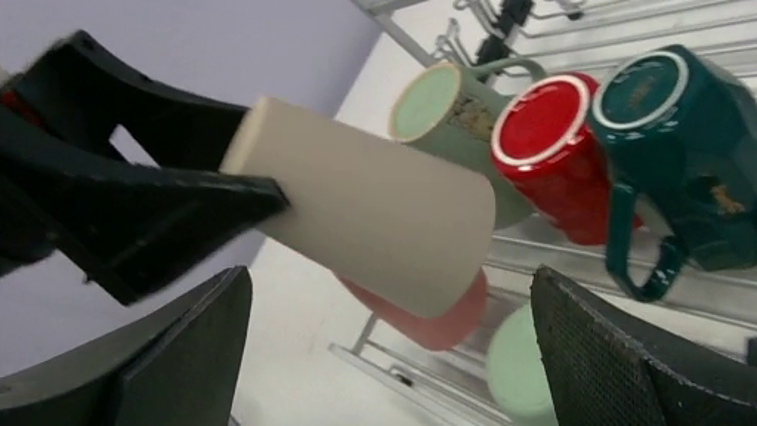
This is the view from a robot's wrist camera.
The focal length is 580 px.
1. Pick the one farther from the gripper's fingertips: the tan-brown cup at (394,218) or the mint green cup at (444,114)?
the mint green cup
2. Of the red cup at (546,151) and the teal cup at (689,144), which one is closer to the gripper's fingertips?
the teal cup
